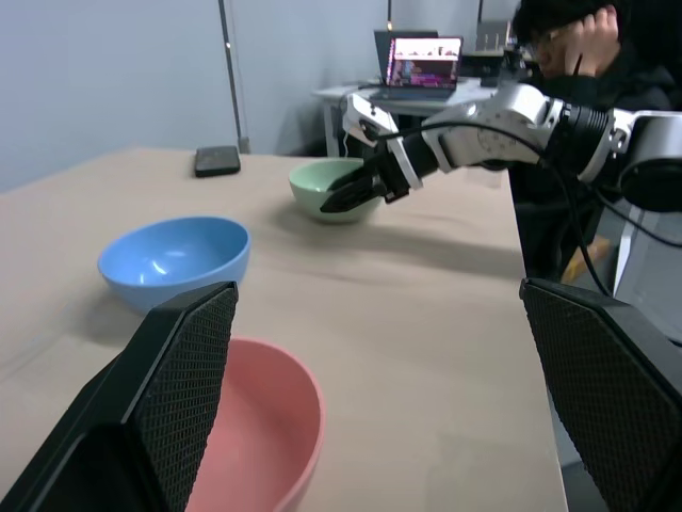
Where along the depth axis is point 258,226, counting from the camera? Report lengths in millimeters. 528 millimeters.
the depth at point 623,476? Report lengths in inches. 2.6 inches.
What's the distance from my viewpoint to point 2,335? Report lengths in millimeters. 362 millimeters.
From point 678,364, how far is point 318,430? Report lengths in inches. 6.8 inches.
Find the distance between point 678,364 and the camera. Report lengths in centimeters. 6.2 centimeters.
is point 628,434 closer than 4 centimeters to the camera No.
